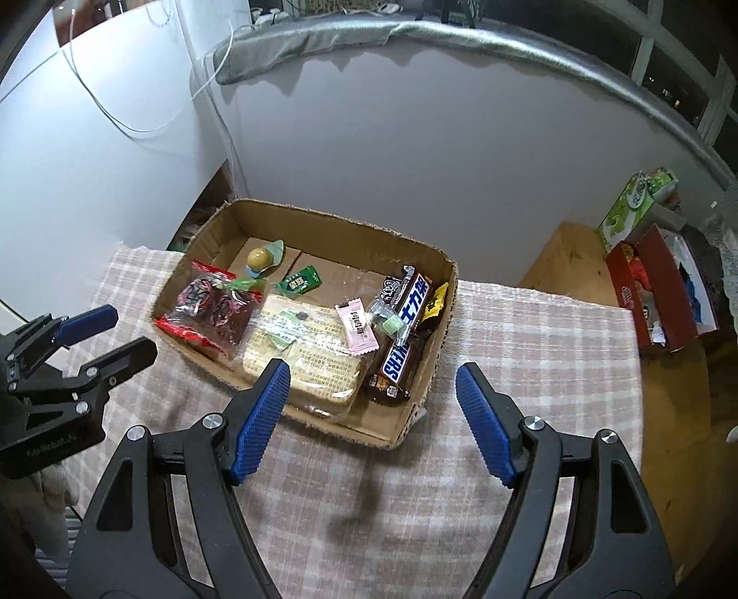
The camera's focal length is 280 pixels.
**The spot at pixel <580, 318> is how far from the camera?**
26.2 centimetres

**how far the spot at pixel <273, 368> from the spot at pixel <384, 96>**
57.3 centimetres

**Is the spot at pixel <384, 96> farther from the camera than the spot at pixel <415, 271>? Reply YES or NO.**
YES

